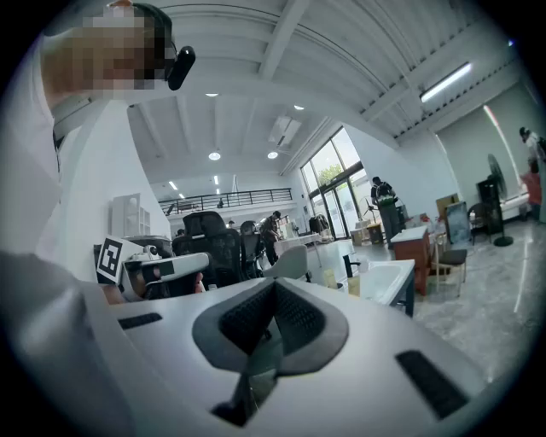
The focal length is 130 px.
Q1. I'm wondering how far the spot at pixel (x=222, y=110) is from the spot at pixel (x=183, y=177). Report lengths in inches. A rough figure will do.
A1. Approximately 151in.

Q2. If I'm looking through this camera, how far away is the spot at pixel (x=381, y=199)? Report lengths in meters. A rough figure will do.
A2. Depth: 2.16m.

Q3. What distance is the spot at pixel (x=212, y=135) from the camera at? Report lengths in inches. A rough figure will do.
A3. About 204in.

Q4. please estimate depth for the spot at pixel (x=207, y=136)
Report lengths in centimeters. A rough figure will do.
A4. Depth: 517cm.

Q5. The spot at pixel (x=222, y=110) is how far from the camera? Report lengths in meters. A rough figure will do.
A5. Maybe 4.01m.

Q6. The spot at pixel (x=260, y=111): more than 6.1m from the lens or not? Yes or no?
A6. No.

